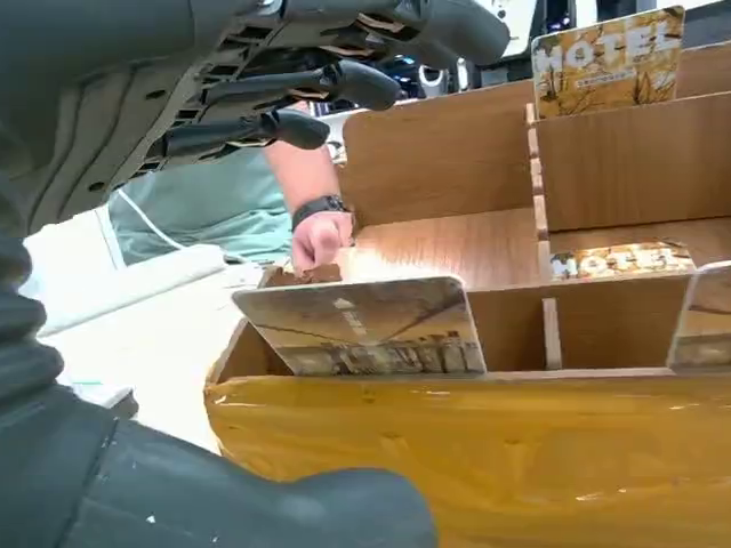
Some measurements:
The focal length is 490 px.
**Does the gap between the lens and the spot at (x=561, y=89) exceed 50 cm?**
no

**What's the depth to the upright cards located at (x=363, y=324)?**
The upright cards located at (x=363, y=324) sits about 11.5 cm away.

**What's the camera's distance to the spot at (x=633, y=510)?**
It's 10.8 cm away.

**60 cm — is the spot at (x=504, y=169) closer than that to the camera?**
yes

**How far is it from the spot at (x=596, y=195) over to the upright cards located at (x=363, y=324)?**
Just about 14.7 cm.

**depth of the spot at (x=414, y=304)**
Close to 10.6 cm.

